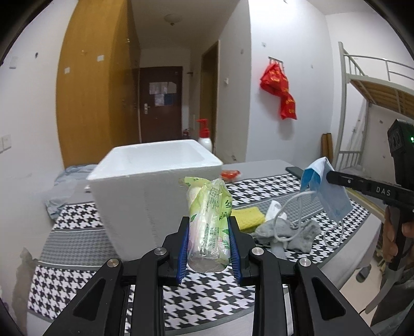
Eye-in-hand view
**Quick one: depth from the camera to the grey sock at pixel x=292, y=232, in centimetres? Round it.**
27

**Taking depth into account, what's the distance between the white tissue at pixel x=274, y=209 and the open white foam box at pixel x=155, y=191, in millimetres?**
260

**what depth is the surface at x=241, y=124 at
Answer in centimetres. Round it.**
152

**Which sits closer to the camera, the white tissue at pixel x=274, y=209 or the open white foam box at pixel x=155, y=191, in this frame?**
open white foam box

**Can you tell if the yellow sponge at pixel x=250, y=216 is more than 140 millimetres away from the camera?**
Yes.

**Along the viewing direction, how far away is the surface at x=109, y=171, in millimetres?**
197

